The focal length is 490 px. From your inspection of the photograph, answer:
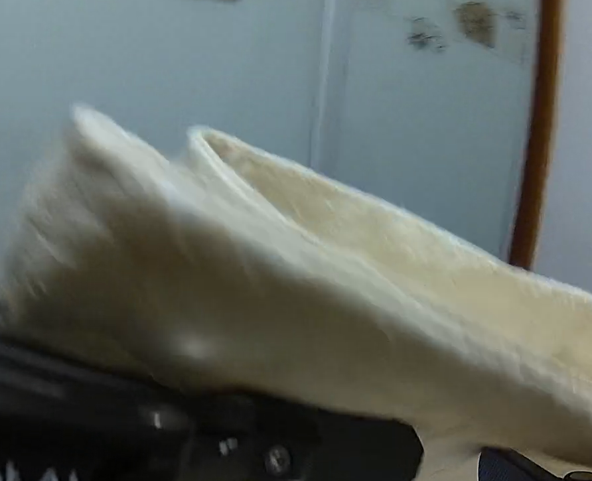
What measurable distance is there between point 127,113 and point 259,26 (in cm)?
33.5

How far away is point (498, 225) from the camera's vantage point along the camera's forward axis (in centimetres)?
155.9

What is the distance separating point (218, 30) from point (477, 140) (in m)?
0.84

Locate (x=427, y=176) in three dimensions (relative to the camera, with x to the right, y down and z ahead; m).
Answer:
(0.358, -0.185, 1.341)

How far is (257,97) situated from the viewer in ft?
3.39

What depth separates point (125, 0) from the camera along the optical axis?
0.84 m

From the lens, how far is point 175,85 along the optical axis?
36.92 inches

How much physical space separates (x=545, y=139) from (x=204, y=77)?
1.15 m

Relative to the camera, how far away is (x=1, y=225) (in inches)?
31.99

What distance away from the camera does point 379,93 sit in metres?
1.20

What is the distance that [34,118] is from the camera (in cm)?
81.1

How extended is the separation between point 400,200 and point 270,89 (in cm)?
47.8

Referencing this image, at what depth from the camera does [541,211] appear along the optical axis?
1.56 m

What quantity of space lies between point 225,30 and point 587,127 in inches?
45.51

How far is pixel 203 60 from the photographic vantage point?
955 mm

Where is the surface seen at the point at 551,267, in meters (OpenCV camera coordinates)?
(0.859, 0.061, 1.524)

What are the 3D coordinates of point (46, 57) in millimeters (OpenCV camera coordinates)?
(-457, -358, 793)
